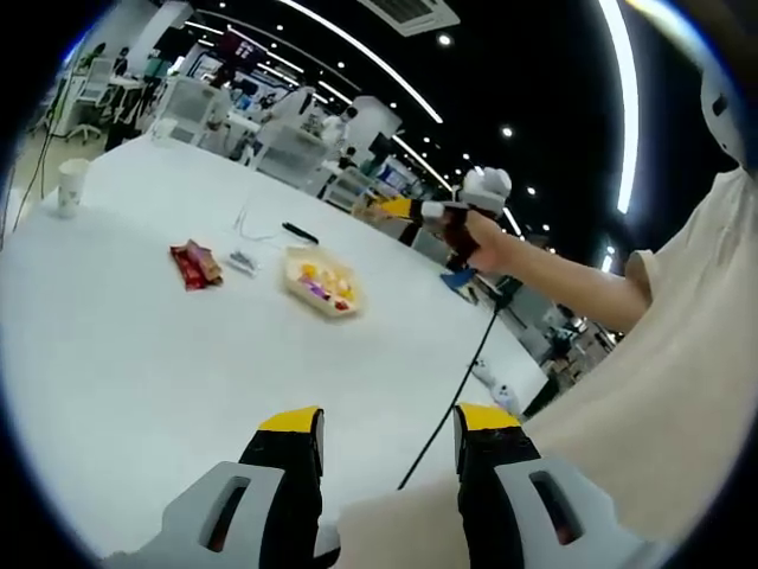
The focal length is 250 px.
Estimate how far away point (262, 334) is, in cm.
33.1
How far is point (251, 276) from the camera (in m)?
0.410
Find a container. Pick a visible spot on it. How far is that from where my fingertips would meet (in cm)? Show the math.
Where the fingertips would meet: at (379, 386), depth ≈ 12.4 cm
Container: at (319, 282), depth ≈ 51.8 cm
Ahead = object depth - fingertip depth = 51.8 - 12.4 = 39.4 cm
Right of the fingertips ≈ -13.4 cm
Down from the fingertips ≈ -6.5 cm
Total distance = √(ahead² + right² + down²) = √(39.4² + (-13.4)² + (-6.5)²) = 42.1 cm
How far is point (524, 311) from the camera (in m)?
5.243
